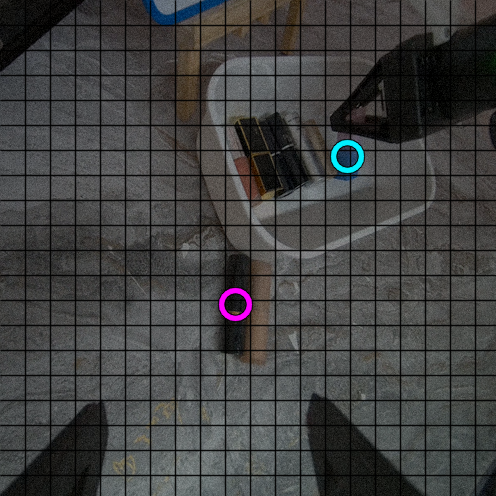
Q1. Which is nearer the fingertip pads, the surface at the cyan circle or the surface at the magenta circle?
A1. the surface at the magenta circle

